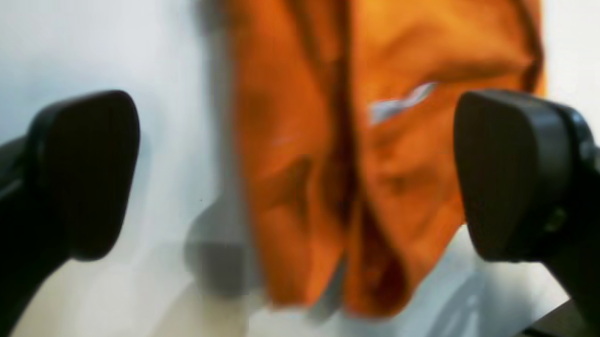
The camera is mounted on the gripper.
Measured from the camera, the spot at pixel x=62, y=309 is 11.8 cm away.
Between the spot at pixel x=234, y=80 and the spot at pixel x=81, y=92, the object deeper in the scene is the spot at pixel x=234, y=80.
The spot at pixel x=344, y=45 lies at roughly 15.0 cm from the camera.
The real-world distance between the spot at pixel x=344, y=45 and the spot at pixel x=159, y=167 is approximately 8.0 cm.
The distance from the spot at pixel x=62, y=309 to the spot at pixel x=81, y=92 is 6.4 cm.
The Euclidean distance from the spot at pixel x=359, y=180 to the spot at pixel x=40, y=312 measures 10.3 cm.
The spot at pixel x=40, y=312 is at a depth of 11.5 cm.
